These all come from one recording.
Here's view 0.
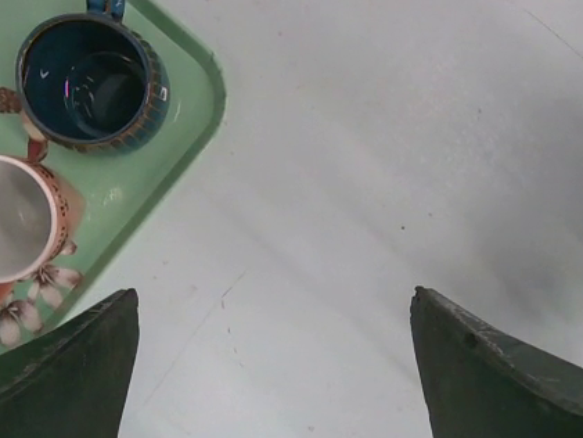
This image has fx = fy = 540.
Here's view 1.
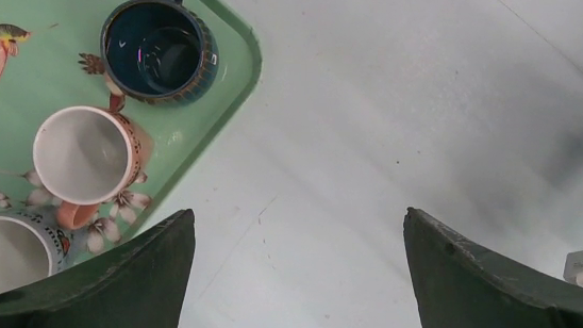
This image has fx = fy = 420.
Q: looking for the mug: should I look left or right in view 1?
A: Left.
